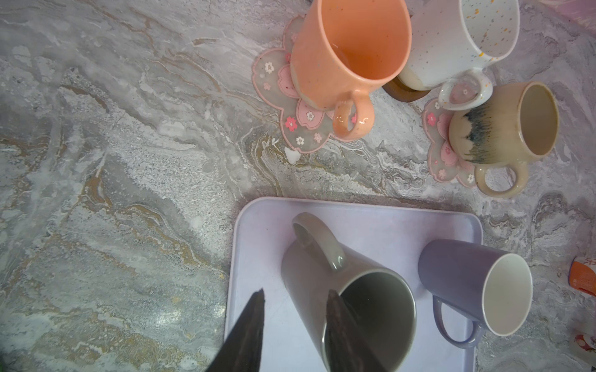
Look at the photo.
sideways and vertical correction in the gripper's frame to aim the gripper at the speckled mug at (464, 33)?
right 16.1 cm; up 11.7 cm

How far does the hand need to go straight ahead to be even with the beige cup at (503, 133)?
18.0 cm

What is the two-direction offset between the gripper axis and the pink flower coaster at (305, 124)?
right 1.5 cm; up 3.3 cm

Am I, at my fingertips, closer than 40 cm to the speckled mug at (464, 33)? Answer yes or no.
yes

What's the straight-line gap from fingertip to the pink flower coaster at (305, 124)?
19.8 cm

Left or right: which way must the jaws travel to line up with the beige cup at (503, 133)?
right

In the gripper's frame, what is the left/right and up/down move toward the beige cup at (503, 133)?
right 24.9 cm; up 2.6 cm

